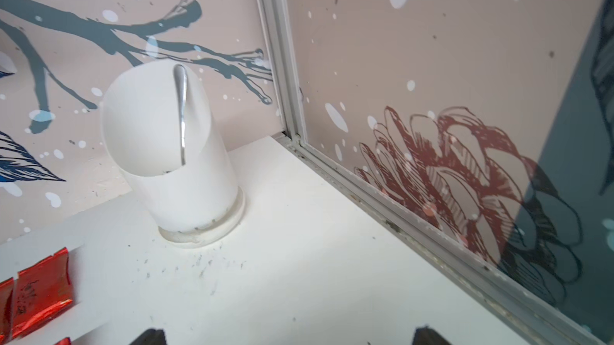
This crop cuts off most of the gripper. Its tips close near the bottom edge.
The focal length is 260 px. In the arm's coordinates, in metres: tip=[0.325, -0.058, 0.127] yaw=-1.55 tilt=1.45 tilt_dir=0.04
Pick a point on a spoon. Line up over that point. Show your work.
Spoon: pixel (183, 113)
Going straight down, the gripper lands: below the picture
Gap right in the picture ≈ -0.131 m
Gap up in the picture ≈ 0.265 m
Picture right, in the arm's axes = (cos(yaw), sin(yaw)) = (cos(-1.55), sin(-1.55)) = (0.021, -1.000)
Picture up, in the arm's axes = (-sin(yaw), cos(yaw)) = (1.000, 0.021)
Move = gap right · picture right + gap up · picture up = -0.131 · (0.021, -1.000) + 0.265 · (1.000, 0.021) = (0.262, 0.137) m
Goal = tip + move = (0.325, -0.058) + (0.262, 0.137) = (0.587, 0.079) m
Length of the move = √(0.262² + 0.137²) = 0.296 m
Lined up before the move (within 0.02 m)? 0.296 ≥ 0.02, so no
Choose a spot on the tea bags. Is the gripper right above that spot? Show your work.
Tea bags: pixel (42, 288)
Going straight down, the gripper lands: below the picture
Gap right in the picture ≈ -0.302 m
Gap up in the picture ≈ 0.137 m
Picture right, in the arm's axes = (cos(yaw), sin(yaw)) = (cos(-1.55), sin(-1.55)) = (0.021, -1.000)
Picture up, in the arm's axes = (-sin(yaw), cos(yaw)) = (1.000, 0.021)
Move = gap right · picture right + gap up · picture up = -0.302 · (0.021, -1.000) + 0.137 · (1.000, 0.021) = (0.131, 0.305) m
Goal = tip + move = (0.325, -0.058) + (0.131, 0.305) = (0.456, 0.247) m
Length of the move = √(0.131² + 0.305²) = 0.332 m
Lined up (within 0.02 m)? 0.332 ≥ 0.02, so no
